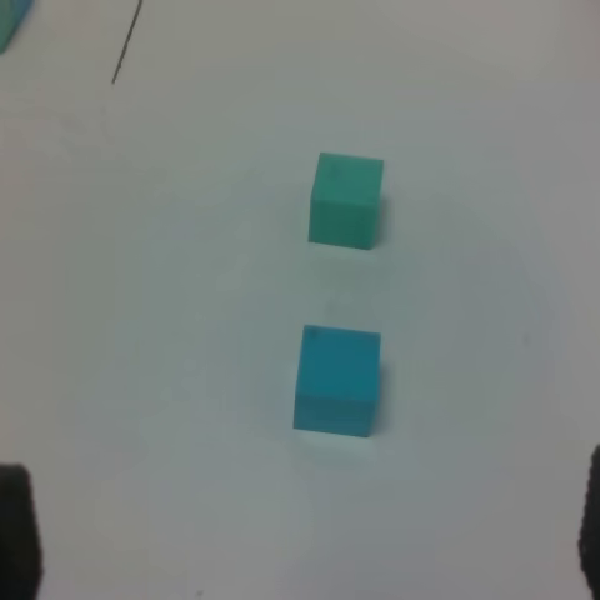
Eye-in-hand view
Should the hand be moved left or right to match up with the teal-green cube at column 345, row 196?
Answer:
Right, that's it.
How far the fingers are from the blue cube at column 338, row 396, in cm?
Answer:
Distance is 26.2 centimetres.
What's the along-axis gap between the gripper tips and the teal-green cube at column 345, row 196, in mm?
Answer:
I'd say 354 millimetres.
